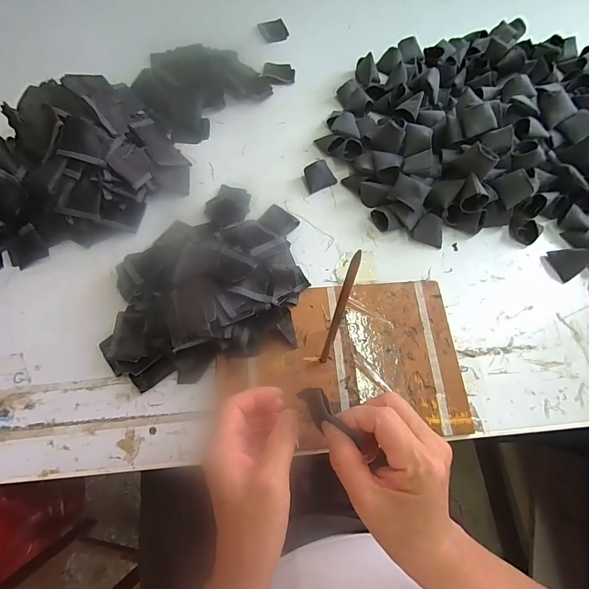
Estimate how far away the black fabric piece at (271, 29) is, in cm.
60.8
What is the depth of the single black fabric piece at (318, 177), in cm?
47.6
